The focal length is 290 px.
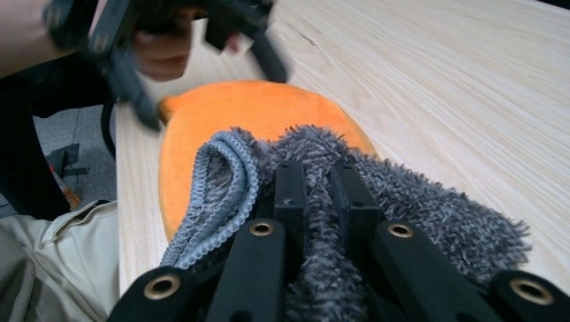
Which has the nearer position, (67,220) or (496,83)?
(496,83)

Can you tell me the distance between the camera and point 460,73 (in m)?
0.321

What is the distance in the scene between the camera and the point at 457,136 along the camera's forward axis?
10.02 inches

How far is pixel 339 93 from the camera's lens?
0.316m

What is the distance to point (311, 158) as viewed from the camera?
0.341 ft

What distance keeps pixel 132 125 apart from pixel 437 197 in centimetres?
30.8

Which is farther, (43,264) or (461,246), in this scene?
(43,264)

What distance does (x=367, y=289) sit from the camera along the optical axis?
6.8 centimetres

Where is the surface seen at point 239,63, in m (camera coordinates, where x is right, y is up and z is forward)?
(-0.058, 0.127, 0.381)

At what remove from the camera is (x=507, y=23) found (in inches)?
15.39

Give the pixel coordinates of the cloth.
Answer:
(377, 195)

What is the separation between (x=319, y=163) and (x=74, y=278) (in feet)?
1.042

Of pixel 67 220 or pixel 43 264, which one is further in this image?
pixel 67 220

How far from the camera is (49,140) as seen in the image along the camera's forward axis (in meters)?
1.463

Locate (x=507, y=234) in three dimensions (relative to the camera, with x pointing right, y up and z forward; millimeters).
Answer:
(67, -22, 87)

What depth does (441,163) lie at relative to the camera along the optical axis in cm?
23.5

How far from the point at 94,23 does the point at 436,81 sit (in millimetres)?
310

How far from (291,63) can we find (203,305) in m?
0.346
